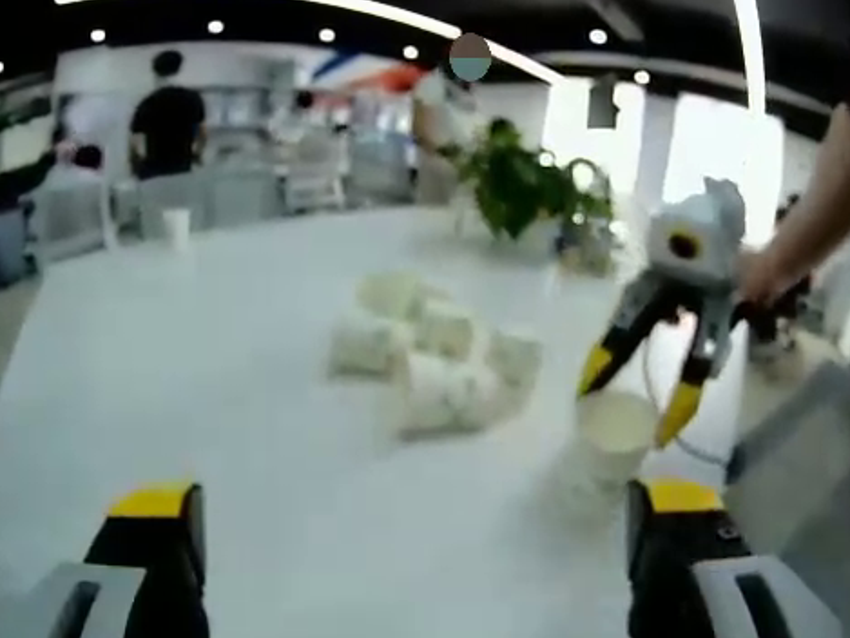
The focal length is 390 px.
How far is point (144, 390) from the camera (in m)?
0.347
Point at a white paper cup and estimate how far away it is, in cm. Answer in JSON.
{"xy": [372, 343], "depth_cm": 40.2}
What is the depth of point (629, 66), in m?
3.521
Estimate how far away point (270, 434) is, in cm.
32.3
